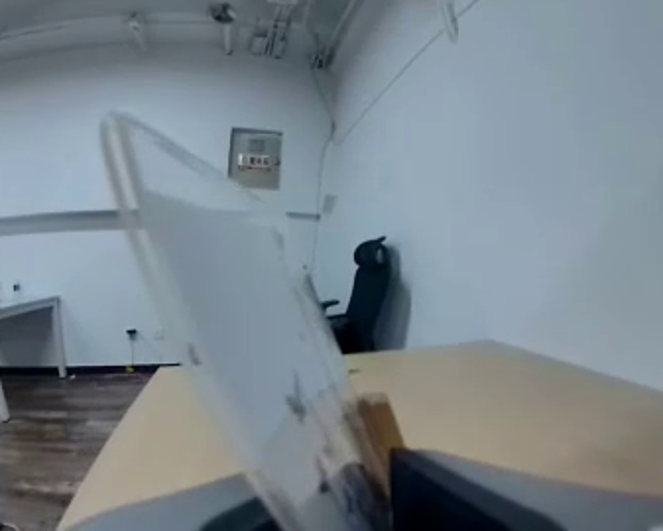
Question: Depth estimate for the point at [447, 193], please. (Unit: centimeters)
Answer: 119

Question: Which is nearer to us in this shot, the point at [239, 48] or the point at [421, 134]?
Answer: point at [421, 134]

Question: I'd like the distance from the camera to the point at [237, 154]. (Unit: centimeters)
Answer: 255

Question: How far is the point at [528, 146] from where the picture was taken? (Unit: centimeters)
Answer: 80

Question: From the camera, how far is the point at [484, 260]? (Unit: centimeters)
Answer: 97

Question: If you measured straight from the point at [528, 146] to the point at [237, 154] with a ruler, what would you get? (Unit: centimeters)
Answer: 234

